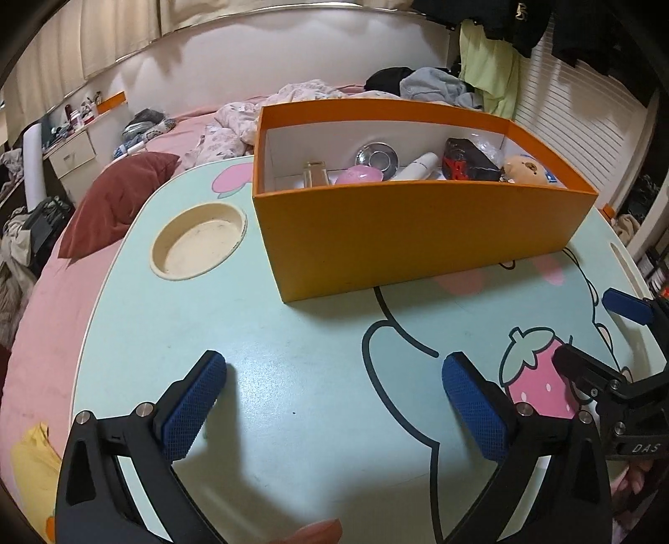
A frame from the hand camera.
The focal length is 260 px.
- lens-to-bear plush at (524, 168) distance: 0.149 m.
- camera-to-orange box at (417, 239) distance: 0.114 m.
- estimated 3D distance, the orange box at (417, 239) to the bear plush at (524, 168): 0.139 m.
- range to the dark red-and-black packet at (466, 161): 0.168 m.
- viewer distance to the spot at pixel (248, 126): 0.648 m.
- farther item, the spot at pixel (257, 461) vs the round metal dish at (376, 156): The round metal dish at (376, 156).
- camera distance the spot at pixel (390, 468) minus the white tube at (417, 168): -0.110 m.
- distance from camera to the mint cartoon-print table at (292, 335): 0.125 m.
